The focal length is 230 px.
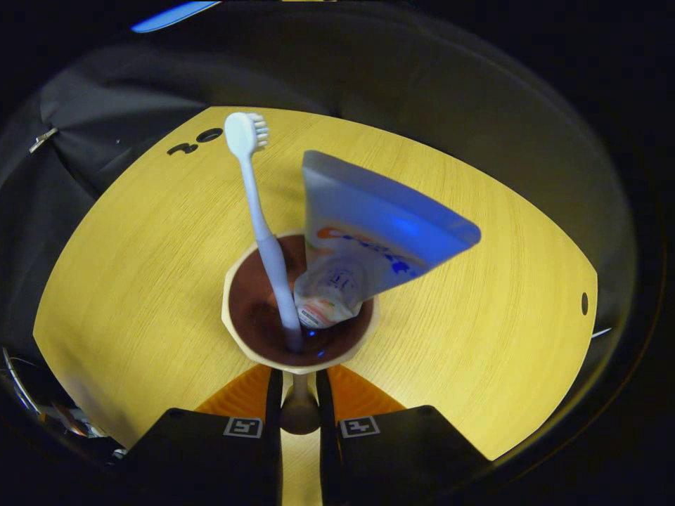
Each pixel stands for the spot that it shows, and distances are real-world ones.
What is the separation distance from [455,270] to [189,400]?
345 millimetres

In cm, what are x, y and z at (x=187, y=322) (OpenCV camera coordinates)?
(-16.0, 8.6, 19.5)

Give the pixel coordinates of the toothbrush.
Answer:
(261,225)

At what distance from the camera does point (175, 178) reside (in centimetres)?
28.0

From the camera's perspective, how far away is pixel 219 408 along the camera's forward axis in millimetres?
65

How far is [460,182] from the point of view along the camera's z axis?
0.303 m

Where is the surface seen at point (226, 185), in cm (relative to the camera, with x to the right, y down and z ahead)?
(-15.0, -11.0, 27.5)

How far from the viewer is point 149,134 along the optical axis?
35.6 centimetres

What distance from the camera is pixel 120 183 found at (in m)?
0.276

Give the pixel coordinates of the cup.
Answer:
[238, 310]

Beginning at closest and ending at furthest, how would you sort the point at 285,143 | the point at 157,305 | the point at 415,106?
the point at 157,305 → the point at 415,106 → the point at 285,143

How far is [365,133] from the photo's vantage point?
334mm

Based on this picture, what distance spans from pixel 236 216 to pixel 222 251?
0.056m

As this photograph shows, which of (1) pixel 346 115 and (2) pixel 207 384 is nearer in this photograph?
(2) pixel 207 384

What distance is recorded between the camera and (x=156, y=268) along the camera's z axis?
21.6 centimetres

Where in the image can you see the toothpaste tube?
(373, 231)

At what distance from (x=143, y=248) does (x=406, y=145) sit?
44.4cm

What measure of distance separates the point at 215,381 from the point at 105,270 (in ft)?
0.861

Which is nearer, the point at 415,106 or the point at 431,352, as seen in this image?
the point at 431,352

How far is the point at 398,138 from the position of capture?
33.5 cm
